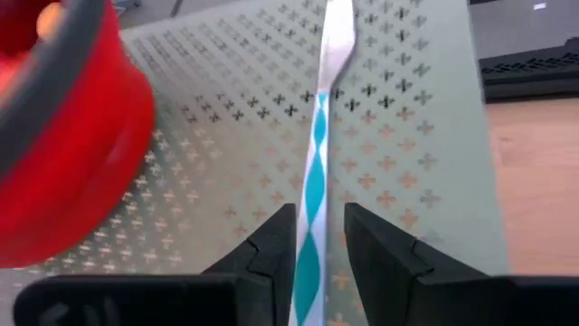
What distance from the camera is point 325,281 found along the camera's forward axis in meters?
0.111

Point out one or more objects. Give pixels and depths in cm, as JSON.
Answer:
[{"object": "silver blade", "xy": [336, 36], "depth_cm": 16.4}, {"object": "bowl", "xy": [62, 136], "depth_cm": 10.7}, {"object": "thin knife", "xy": [324, 99], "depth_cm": 14.8}]

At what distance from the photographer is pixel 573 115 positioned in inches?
9.68

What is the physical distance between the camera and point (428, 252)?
0.066m

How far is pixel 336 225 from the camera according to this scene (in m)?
0.120

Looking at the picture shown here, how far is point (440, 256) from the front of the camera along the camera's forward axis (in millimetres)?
64

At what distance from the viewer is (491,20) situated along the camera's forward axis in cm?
131.0

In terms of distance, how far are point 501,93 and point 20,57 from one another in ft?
1.224

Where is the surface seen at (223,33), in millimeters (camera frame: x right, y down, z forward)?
(-48, -92, 202)

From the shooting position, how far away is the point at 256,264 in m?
0.061

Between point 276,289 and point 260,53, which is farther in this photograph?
point 260,53

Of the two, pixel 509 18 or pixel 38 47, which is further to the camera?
pixel 509 18

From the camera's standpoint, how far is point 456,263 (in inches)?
2.42

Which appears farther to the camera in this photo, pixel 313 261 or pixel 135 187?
pixel 135 187

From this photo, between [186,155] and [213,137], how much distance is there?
0.061 ft

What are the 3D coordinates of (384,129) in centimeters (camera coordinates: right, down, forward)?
(4.2, -1.5, 13.1)

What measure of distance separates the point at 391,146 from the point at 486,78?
0.713 ft

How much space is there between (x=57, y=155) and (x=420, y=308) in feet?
0.421
